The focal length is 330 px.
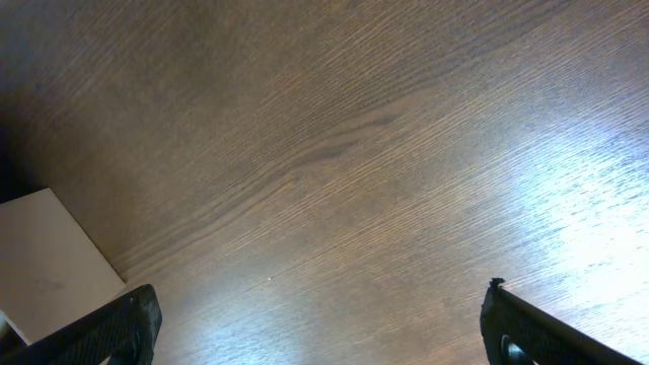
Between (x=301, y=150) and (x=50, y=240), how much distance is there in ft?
0.879

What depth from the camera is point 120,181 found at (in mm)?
330

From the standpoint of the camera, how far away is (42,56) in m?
0.301

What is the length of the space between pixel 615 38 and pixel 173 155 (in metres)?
0.359

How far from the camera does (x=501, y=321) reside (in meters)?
0.085

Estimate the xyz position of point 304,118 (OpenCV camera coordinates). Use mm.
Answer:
(-14, -53, 277)

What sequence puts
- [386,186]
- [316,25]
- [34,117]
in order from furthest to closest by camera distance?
[34,117] > [386,186] > [316,25]

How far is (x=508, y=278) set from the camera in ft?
0.959

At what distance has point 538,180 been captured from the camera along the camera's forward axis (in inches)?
10.29

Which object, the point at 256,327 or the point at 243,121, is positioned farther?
the point at 256,327

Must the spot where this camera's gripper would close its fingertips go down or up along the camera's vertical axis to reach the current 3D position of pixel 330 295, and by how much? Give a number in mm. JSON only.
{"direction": "down", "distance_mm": 80}

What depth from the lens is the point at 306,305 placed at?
339 mm

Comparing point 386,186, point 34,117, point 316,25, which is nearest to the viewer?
point 316,25

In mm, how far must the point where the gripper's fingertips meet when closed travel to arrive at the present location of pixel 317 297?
252

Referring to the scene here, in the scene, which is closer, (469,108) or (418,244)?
(469,108)

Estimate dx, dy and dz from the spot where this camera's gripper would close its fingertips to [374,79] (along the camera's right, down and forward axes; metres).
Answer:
(0.042, -0.115, 0.163)

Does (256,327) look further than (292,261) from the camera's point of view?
Yes

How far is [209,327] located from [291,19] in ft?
1.090

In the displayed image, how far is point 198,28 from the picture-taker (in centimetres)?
26.9

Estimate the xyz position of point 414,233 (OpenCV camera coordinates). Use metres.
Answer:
(0.083, 0.047, 0.294)

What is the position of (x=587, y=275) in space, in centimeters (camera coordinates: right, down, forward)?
(22.8, 8.1, 27.9)

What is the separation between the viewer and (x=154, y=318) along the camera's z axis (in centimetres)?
9.3

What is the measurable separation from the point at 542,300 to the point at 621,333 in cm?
7.3

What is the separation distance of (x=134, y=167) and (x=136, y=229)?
7.0 centimetres

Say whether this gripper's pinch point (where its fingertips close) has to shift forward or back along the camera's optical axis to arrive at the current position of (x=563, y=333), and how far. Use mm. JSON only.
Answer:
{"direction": "back", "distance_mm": 28}

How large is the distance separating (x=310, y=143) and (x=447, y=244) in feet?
0.494

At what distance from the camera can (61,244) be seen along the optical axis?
329 millimetres
